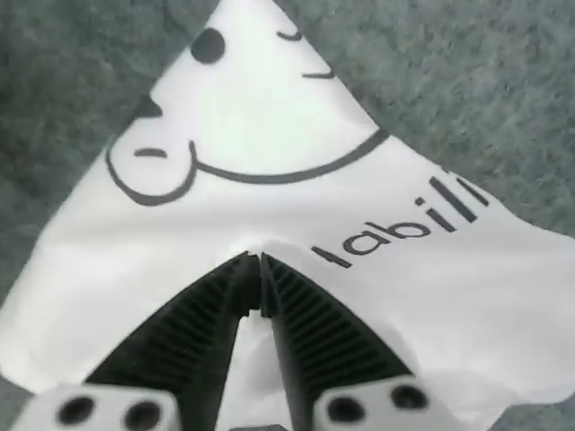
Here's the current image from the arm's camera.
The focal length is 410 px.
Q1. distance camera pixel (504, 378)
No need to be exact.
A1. The depth is 16 centimeters.

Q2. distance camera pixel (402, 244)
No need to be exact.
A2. The depth is 15 centimeters.

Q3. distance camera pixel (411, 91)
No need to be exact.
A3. The depth is 14 centimeters.

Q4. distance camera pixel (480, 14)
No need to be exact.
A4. The depth is 13 centimeters.

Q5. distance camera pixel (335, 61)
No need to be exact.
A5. The depth is 13 centimeters.

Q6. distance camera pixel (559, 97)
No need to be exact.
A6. The depth is 14 centimeters.

